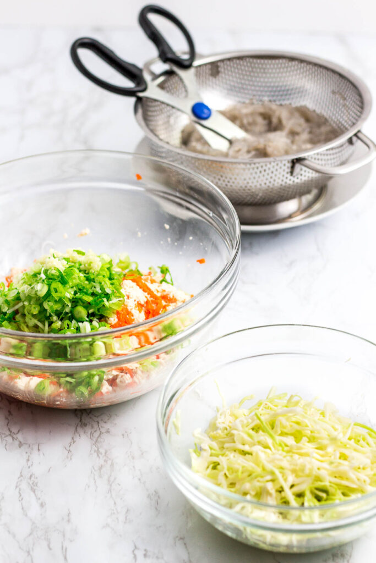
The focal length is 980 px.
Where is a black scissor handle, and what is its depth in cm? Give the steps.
Position in the image: (113, 63)
Endpoints: (72, 44), (144, 90)
Apparent size = sqrt((144 - 72)**2 + (90 - 44)**2) = 85 px
Physical size ~ 8.3 cm
Depth = focal length * physical size / apparent size = 980 * 8.3 / 85 = 95.7 cm
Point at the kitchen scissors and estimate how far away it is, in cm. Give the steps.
Position in the image: (150, 86)
Endpoints: (78, 38), (244, 136)
Apparent size = sqrt((244 - 78)**2 + (136 - 38)**2) = 193 px
Physical size ~ 19.2 cm
Depth = focal length * physical size / apparent size = 980 * 19.2 / 193 = 97.5 cm
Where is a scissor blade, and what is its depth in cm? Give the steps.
Position in the image: (223, 126)
Endpoints: (200, 121), (247, 136)
Apparent size = sqrt((247 - 200)**2 + (136 - 121)**2) = 49 px
Physical size ~ 4.9 cm
Depth = focal length * physical size / apparent size = 980 * 4.9 / 49 = 98.0 cm
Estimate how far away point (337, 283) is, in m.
0.895
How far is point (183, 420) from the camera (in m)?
0.738
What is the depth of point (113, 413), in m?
0.783
